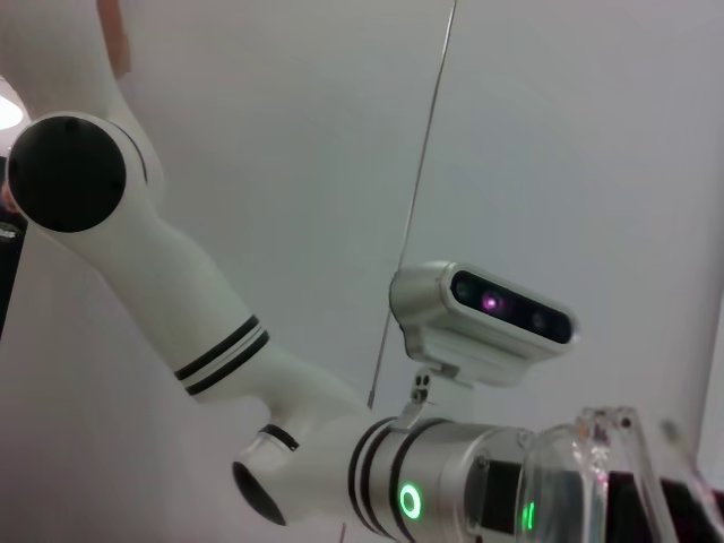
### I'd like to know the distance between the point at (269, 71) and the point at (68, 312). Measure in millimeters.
Straight line: 310mm.

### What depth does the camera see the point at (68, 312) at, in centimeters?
Roughly 67.0cm from the viewpoint.

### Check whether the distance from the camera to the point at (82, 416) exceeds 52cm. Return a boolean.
true

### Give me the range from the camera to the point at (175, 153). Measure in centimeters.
Depth: 68.3cm.

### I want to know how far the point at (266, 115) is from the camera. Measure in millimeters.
Depth: 694mm.

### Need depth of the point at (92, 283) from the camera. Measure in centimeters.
Roughly 67.4cm from the viewpoint.

